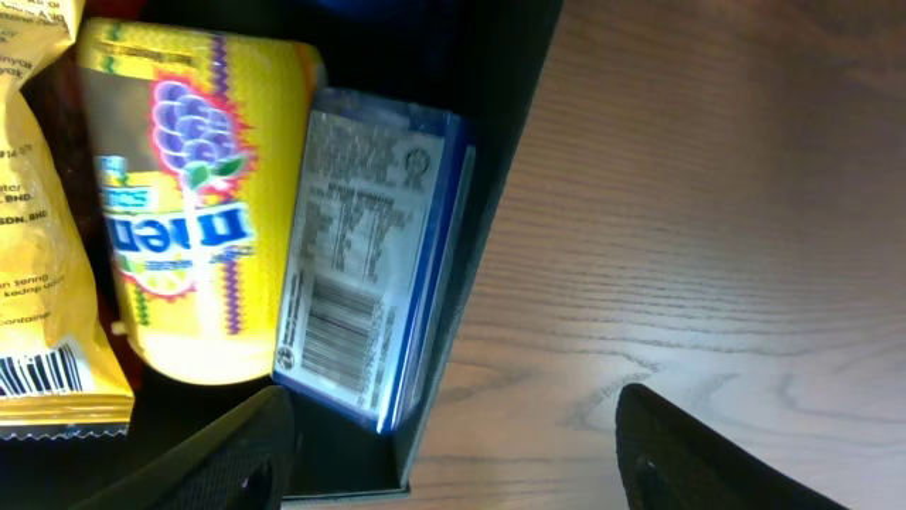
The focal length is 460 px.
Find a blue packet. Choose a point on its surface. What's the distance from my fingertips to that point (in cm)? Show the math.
Where the fingertips would meet: pixel (447, 421), depth ≈ 9.5 cm
Blue packet: pixel (382, 288), depth ≈ 10.7 cm
Forward = object depth - fingertip depth = 10.7 - 9.5 = 1.2 cm
Right of the fingertips ≈ -1.5 cm
Down from the fingertips ≈ -2.7 cm
Straight-line distance = sqrt(forward^2 + right^2 + down^2) = sqrt(1.2^2 + (-1.5)^2 + (-2.7)^2) = 3.3 cm
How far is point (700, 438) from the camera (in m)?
0.070
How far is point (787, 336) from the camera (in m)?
0.303
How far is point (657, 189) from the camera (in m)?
0.220
